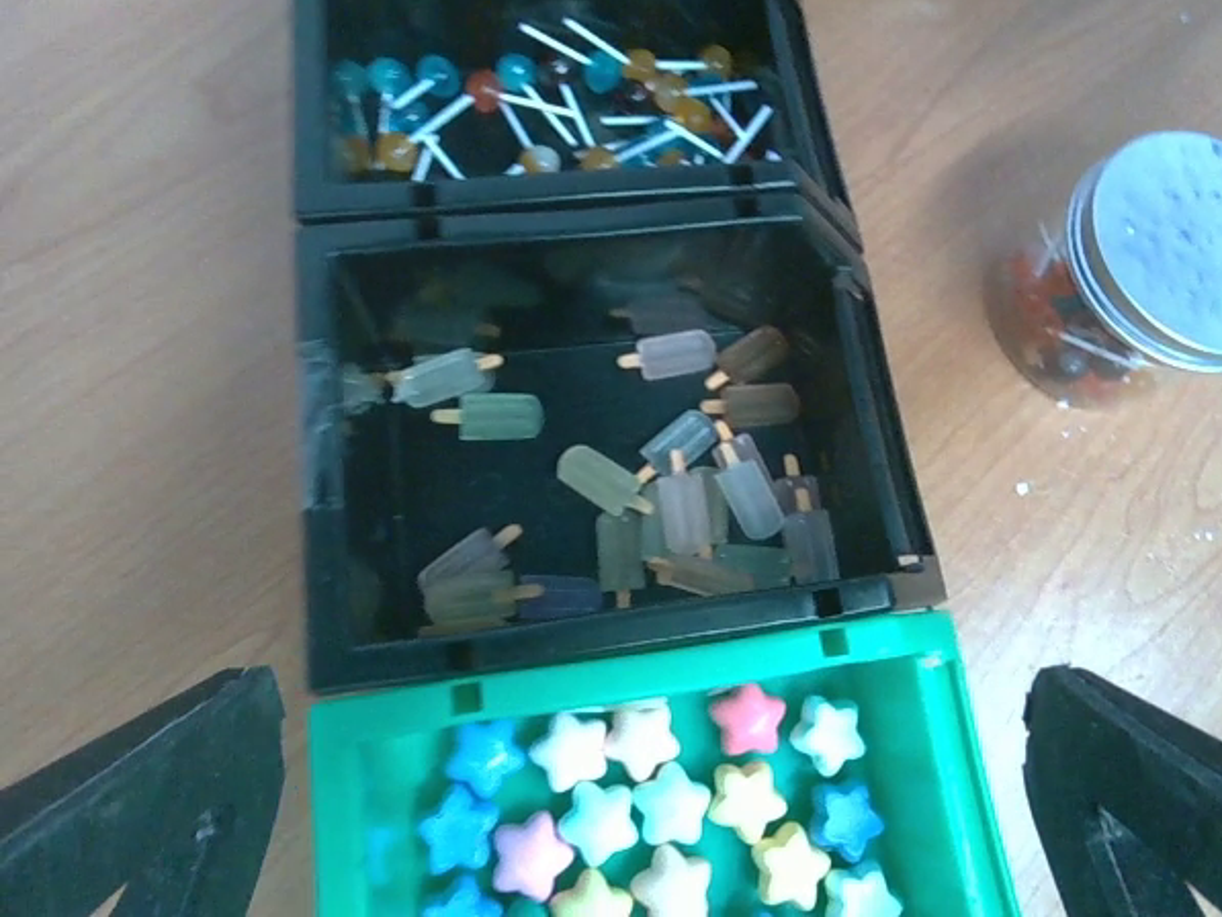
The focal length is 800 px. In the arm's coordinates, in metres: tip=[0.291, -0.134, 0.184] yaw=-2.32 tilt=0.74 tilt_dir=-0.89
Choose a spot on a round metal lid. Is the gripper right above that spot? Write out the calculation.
Round metal lid: pixel (1202, 240)
Where the gripper would land: (601, 700)
Error right in the picture ≈ 0.198 m
Error up in the picture ≈ 0.142 m
Picture right, in the arm's axes = (cos(yaw), sin(yaw)) = (cos(-2.32), sin(-2.32)) = (-0.681, -0.732)
Picture up, in the arm's axes = (-sin(yaw), cos(yaw)) = (0.732, -0.681)
Move = error right × picture right + error up × picture up = 0.198 × (-0.681, -0.732) + 0.142 × (0.732, -0.681) = (-0.031, -0.242) m
Target = tip + move = (0.291, -0.134) + (-0.031, -0.242) = (0.260, -0.376) m
Distance to move = √((-0.031)² + (-0.242)²) = 0.244 m
Lined up (within 0.02 m)? 0.244 ≥ 0.02, so no
